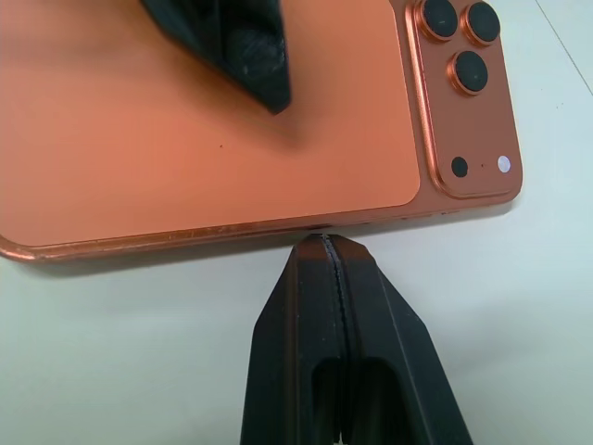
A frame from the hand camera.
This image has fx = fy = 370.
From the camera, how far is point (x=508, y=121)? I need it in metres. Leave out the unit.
0.128

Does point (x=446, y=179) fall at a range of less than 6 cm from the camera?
no

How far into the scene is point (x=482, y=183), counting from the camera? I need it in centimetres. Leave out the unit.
12.1

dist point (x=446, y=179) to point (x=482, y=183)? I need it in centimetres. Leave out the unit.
1.6

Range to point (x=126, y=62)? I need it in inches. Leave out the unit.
3.4

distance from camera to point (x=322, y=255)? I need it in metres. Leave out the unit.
0.078

